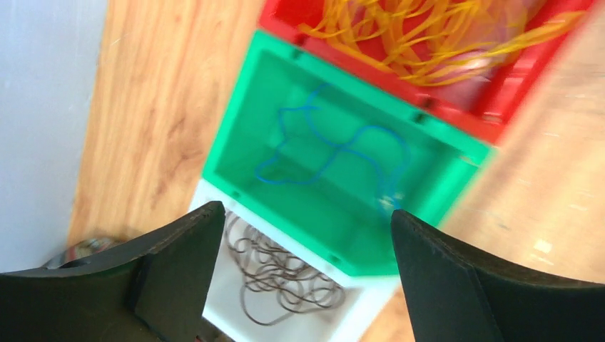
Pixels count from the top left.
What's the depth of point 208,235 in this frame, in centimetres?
Approximately 12.9 centimetres.
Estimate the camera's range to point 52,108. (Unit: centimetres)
Approximately 34.5 centimetres.
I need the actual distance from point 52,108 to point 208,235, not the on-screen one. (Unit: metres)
Close to 0.344 metres.
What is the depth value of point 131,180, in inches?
Close to 15.1 inches.
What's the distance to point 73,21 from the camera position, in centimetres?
I'd estimate 32.0 centimetres.
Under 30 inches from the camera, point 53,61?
yes
